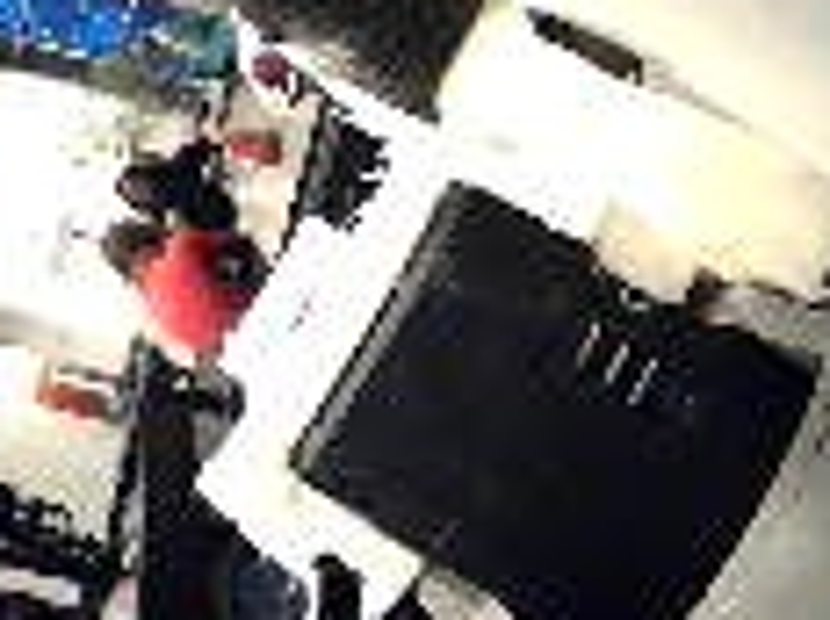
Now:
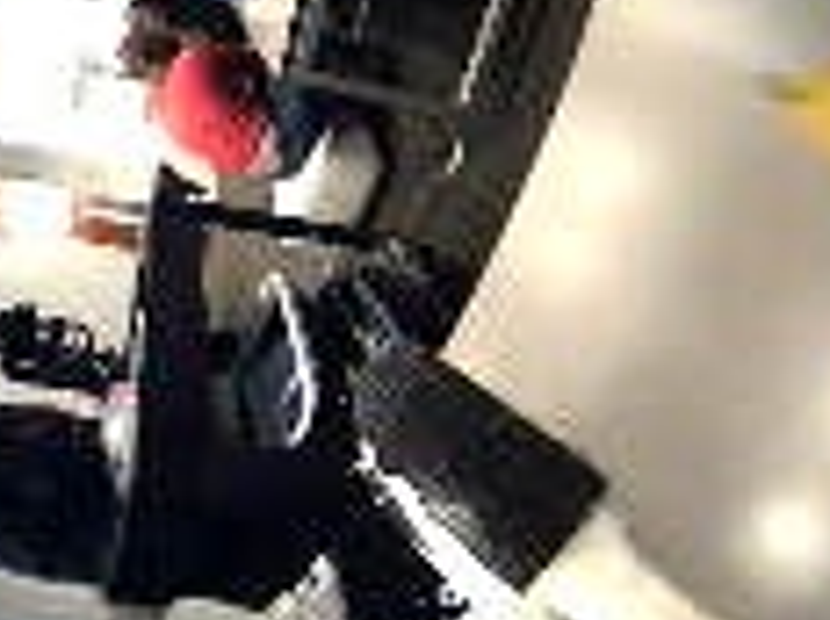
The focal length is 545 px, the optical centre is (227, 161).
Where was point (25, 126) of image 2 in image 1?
[3, 285]
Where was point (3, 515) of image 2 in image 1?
out of view
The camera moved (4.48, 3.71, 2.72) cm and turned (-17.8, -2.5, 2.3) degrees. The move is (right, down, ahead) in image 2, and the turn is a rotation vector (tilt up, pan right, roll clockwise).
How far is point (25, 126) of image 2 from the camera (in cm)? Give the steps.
Match in image 1: (3, 285)
Lens distortion: too large to triangulate
Depth ≈ 563.3 cm
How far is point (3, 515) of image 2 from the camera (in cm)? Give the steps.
Match in image 1: out of view, so can't triangulate
Depth ≈ 82.2 cm
